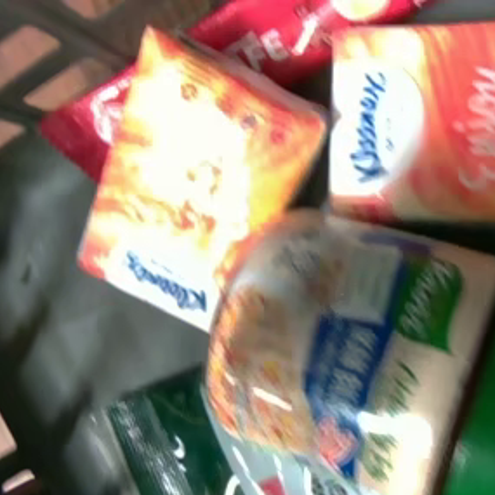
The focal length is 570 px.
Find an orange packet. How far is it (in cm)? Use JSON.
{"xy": [221, 136], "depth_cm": 15.3}
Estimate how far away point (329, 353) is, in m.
0.123
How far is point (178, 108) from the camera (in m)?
0.152
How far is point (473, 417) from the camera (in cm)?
11.6
